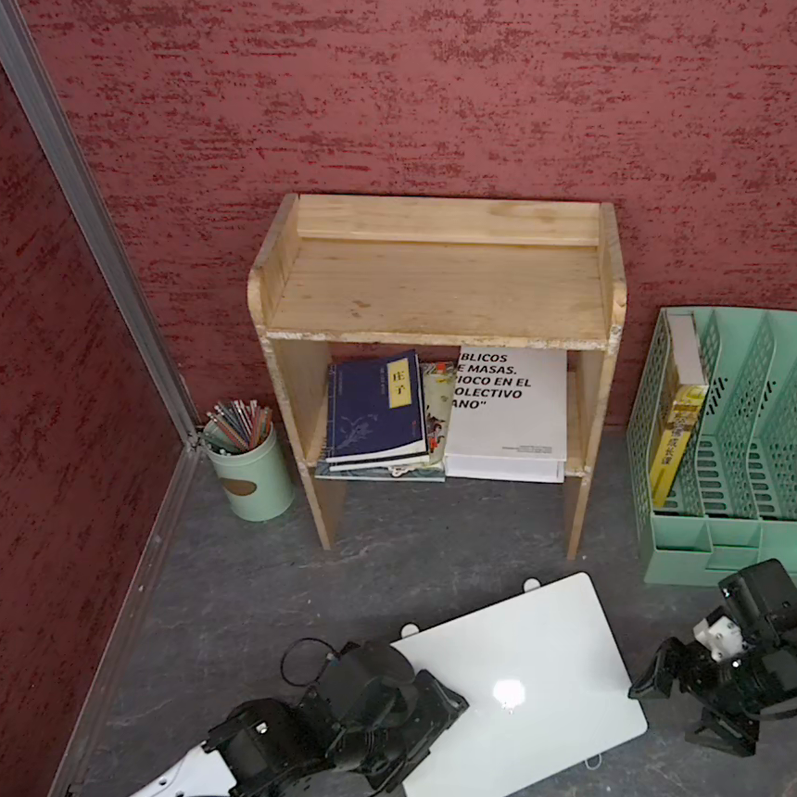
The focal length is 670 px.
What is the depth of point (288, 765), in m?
0.53
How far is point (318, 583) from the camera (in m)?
1.03
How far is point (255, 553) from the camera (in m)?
1.06
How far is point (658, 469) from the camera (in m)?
1.04
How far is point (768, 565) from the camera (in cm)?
64.9
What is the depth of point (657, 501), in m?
1.09
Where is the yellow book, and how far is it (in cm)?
(664, 480), 106.1 cm
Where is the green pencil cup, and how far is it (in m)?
(264, 493), 1.063 m
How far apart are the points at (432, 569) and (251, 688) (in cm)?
30.8
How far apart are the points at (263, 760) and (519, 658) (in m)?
0.39
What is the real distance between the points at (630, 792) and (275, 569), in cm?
60.6
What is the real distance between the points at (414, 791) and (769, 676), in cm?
41.0
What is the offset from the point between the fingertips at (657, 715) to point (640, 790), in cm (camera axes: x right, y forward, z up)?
-0.3, 6.8, -11.6
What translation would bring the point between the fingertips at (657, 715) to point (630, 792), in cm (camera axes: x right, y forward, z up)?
-1.6, 6.7, -11.9
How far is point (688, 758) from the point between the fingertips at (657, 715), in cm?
14.0
